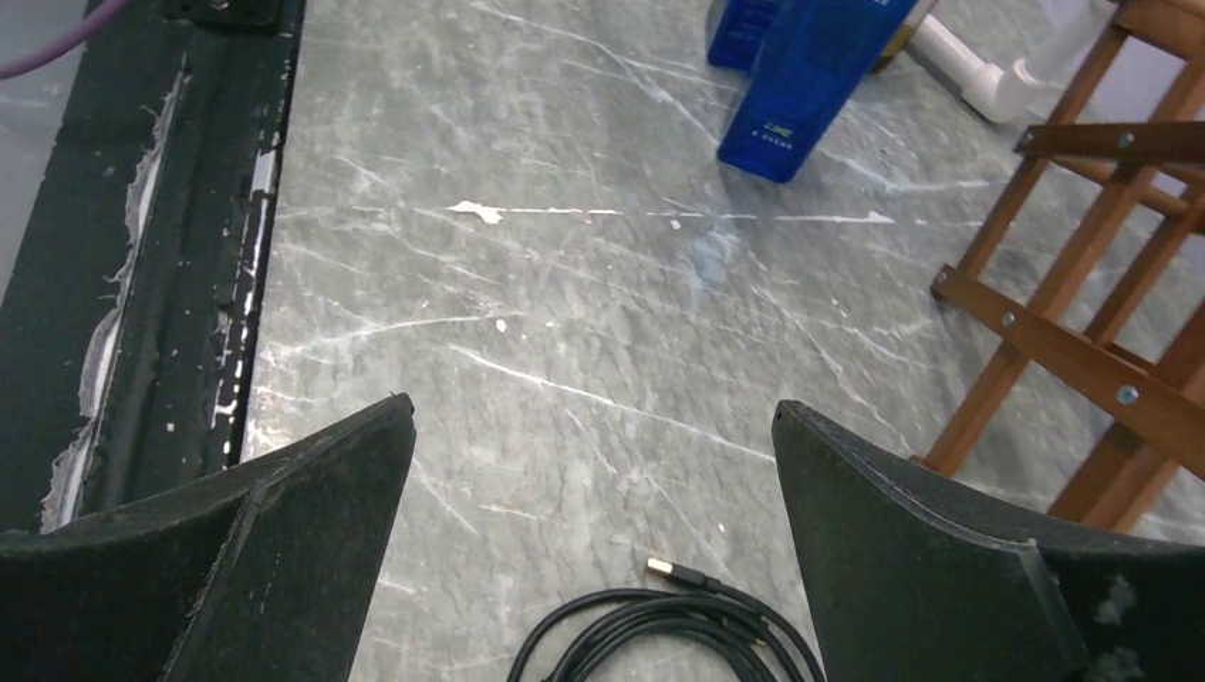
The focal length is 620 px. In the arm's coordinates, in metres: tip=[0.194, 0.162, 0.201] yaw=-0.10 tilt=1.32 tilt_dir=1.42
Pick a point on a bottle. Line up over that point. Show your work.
Bottle: at (830, 34)
Spot straight below the gripper: (530, 531)
Gap right in the image ≈ 0.145 m
Gap up in the image ≈ 0.262 m
Image right, in the arm's axes = (cos(yaw), sin(yaw)) = (cos(-0.10), sin(-0.10)) = (0.995, -0.100)
Image up, in the arm's axes = (-sin(yaw), cos(yaw)) = (0.100, 0.995)
Move = gap right * image right + gap up * image up = 0.145 * (0.995, -0.100) + 0.262 * (0.100, 0.995) = (0.170, 0.246) m
New position = tip + move = (0.194, 0.162) + (0.170, 0.246) = (0.364, 0.408) m
Distance to move = sqrt(0.170^2 + 0.246^2) = 0.299 m
Lined up before moving (within 0.02 m)? 0.299 >= 0.02, so no
